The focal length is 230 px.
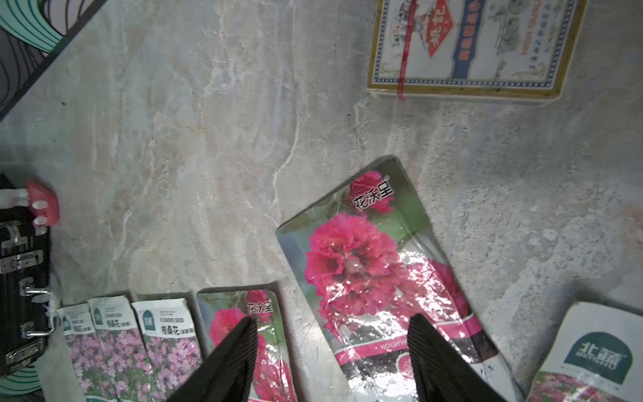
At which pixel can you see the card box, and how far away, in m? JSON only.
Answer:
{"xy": [469, 44], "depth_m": 0.115}

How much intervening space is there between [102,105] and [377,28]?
1.060 feet

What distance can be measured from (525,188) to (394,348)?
131mm

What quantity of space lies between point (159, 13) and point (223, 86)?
0.10 meters

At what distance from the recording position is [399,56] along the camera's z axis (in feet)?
0.41

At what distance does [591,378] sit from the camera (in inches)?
4.96

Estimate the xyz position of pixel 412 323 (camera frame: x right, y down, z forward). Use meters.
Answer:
(0.033, 0.044, 0.086)

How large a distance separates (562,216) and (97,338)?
553mm

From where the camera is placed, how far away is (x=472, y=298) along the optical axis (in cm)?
14.4

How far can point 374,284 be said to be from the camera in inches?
6.50

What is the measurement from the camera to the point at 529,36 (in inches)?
4.21

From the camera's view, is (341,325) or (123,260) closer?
(341,325)

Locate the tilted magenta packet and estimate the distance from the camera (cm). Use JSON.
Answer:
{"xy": [375, 279], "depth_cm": 16.5}

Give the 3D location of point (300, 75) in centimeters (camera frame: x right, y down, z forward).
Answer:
(-1.8, -8.5, 16.7)

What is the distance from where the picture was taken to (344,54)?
0.502ft

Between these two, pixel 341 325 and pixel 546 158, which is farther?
pixel 341 325

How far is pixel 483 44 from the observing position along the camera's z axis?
113 mm

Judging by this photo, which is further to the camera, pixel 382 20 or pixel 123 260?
pixel 123 260

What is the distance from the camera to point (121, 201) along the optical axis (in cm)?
27.5
